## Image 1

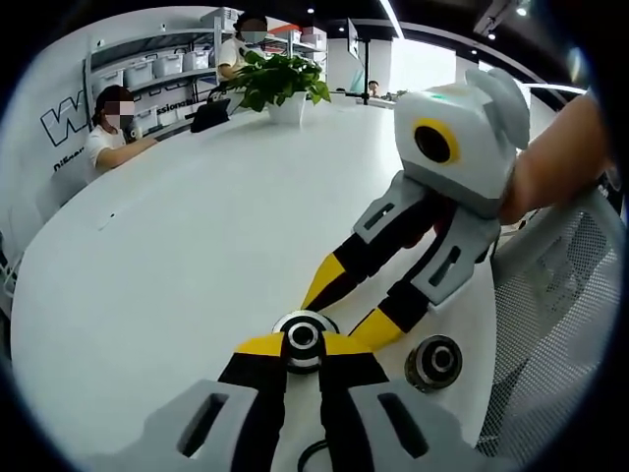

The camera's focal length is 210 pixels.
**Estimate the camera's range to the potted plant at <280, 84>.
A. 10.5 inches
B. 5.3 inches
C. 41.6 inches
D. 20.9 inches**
D

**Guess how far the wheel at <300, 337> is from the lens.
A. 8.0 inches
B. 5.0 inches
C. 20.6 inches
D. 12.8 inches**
B

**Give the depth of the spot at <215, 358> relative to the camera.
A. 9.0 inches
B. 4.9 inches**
B

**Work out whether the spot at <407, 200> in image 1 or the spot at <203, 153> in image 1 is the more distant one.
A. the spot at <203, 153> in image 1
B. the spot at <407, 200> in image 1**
A

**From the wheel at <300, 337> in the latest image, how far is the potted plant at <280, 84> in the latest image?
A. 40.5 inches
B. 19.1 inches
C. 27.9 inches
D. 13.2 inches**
C

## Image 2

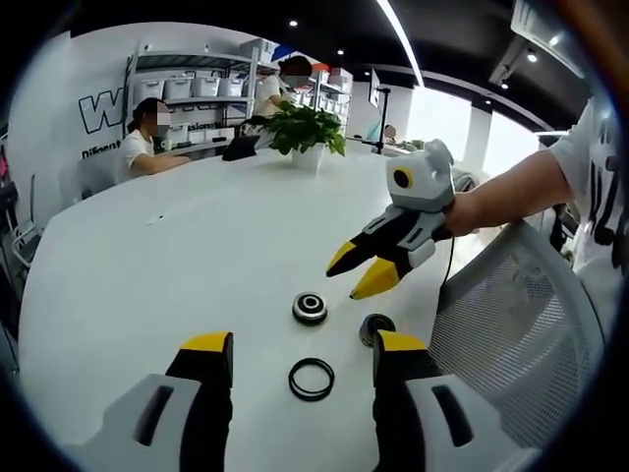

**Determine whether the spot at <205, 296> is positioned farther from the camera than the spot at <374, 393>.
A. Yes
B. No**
A

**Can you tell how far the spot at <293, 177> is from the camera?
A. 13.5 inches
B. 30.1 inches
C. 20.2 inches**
B

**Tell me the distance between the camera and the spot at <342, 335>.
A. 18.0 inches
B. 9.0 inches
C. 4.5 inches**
B

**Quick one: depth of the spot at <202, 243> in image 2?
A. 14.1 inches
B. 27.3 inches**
A

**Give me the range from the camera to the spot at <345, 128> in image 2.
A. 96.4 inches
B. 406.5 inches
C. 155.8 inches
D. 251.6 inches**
C

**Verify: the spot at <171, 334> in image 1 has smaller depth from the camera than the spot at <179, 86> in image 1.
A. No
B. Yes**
B

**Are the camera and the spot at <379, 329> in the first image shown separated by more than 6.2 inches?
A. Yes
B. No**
B

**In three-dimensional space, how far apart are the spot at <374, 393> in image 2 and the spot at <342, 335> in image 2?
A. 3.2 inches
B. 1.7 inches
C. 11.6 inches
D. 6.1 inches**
A

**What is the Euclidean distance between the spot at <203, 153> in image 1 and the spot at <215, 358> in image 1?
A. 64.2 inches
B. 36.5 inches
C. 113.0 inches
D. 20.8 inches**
D

